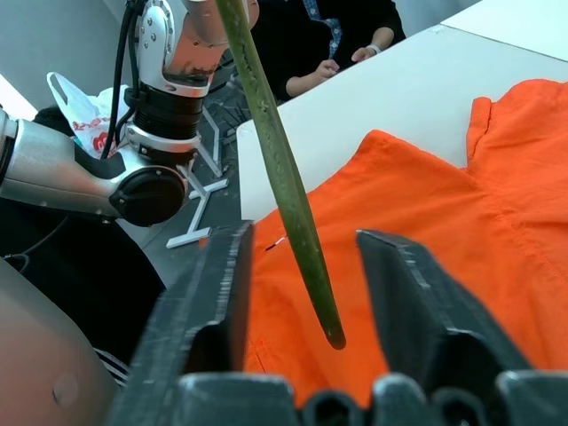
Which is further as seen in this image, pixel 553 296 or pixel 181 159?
pixel 181 159

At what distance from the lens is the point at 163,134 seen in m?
0.307

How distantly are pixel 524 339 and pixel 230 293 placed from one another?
208mm

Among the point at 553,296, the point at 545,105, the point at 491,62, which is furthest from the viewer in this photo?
the point at 491,62

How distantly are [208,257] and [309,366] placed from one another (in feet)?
0.638

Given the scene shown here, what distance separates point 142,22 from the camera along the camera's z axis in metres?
0.269

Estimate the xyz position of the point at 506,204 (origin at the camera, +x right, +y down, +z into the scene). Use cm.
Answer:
(17.6, -0.5, 26.8)

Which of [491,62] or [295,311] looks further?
[491,62]

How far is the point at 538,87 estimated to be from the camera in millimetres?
301

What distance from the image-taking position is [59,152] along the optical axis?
288 mm

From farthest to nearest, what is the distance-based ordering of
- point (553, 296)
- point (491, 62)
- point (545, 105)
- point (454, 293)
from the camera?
point (491, 62), point (545, 105), point (553, 296), point (454, 293)

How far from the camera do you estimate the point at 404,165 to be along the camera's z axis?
1.086ft

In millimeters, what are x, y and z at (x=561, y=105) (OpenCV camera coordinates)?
(233, -88, 285)

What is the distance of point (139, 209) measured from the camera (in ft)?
1.069

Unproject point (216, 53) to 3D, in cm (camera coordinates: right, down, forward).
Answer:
(-4.9, -12.6, 27.8)

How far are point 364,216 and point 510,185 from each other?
0.386 ft

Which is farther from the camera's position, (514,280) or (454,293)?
(514,280)

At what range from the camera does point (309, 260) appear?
8.8 cm

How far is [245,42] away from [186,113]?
221 mm

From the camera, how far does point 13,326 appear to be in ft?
0.713

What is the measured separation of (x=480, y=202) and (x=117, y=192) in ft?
1.007

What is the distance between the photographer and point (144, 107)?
0.969ft

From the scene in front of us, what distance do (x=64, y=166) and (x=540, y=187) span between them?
14.64 inches
